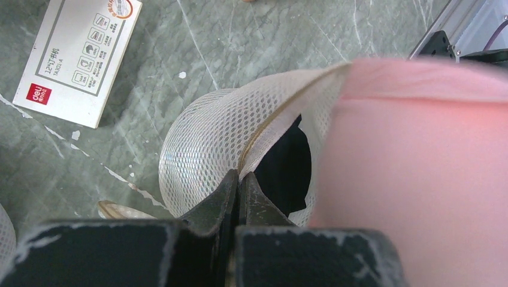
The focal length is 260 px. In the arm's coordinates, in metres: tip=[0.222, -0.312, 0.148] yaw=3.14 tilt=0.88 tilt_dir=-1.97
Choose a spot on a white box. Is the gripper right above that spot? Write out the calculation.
White box: pixel (83, 36)
Spot straight below the gripper: (191, 149)
Error right in the image ≈ -0.089 m
Error up in the image ≈ 0.095 m
Image right, in the arm's axes = (cos(yaw), sin(yaw)) = (cos(3.14), sin(3.14)) = (-1.000, 0.002)
Image up, in the arm's axes = (-sin(yaw), cos(yaw)) = (-0.002, -1.000)
Move = error right · image right + error up · image up = -0.089 · (-1.000, 0.002) + 0.095 · (-0.002, -1.000) = (0.089, -0.095) m
New position = tip + move = (0.222, -0.312) + (0.089, -0.095) = (0.311, -0.407) m
Length of the move = √(0.089² + (-0.095)²) = 0.130 m
Lined up (within 0.02 m)? 0.130 ≥ 0.02, so no
